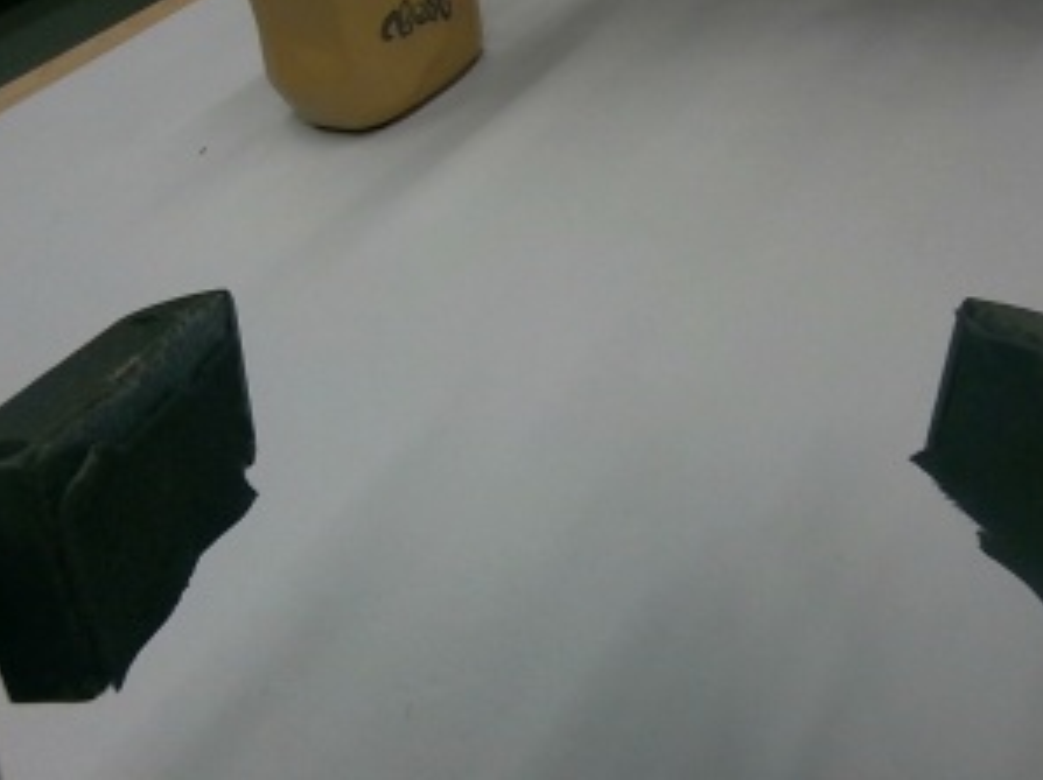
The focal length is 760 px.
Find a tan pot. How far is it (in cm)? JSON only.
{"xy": [362, 1], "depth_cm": 24.7}
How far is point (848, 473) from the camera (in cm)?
14.9
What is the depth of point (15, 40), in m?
1.420
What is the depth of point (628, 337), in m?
0.186
